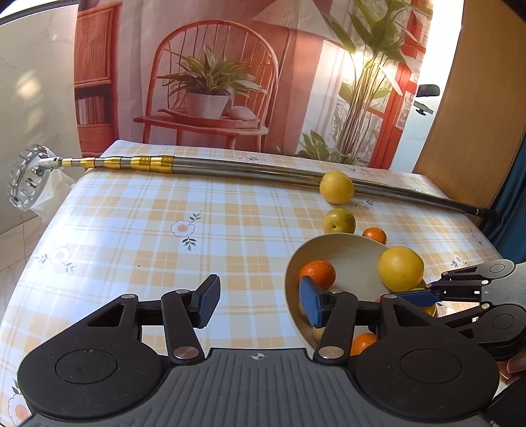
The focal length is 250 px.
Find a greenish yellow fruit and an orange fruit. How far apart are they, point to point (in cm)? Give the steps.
Greenish yellow fruit: at (338, 220), depth ≈ 31.3 cm
Orange fruit: at (322, 272), depth ≈ 23.3 cm
Offset in the image plane ≈ 6.7 cm
Depth offset = 31.3 - 23.3 = 8.0 cm
Distance = √(offset in the image plane² + depth offset²) = √(6.7² + 8.0²) = 10.4 cm
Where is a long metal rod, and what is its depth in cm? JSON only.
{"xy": [152, 163], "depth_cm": 38.4}
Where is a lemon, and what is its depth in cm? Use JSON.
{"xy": [337, 189], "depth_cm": 38.3}
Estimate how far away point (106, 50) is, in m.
0.538
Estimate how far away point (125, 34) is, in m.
0.518
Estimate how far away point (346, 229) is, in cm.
31.2
